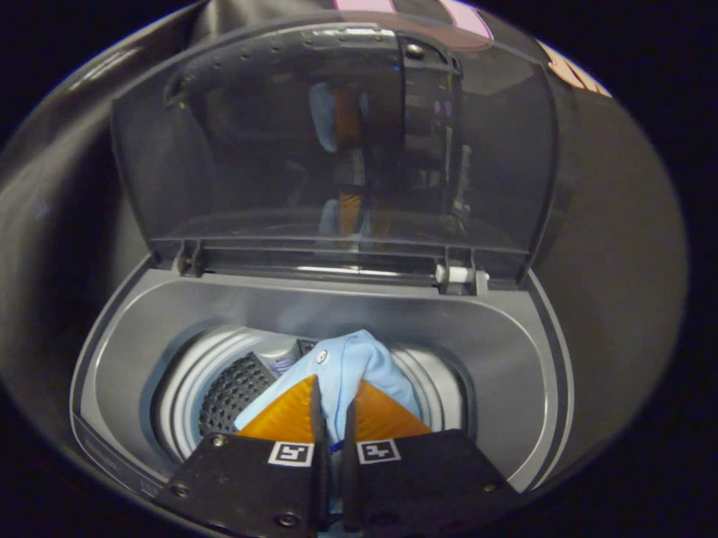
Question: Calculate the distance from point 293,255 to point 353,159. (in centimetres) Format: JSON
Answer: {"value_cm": 9.6}

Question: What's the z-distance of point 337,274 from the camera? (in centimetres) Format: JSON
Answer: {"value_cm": 18.2}

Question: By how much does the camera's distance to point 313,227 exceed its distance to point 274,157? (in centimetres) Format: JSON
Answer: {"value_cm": 3.7}

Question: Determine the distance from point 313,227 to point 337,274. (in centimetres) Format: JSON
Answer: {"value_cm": 4.4}

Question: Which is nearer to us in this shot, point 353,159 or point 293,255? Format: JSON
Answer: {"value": "point 353,159"}

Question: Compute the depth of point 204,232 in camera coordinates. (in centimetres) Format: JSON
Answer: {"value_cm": 17.6}

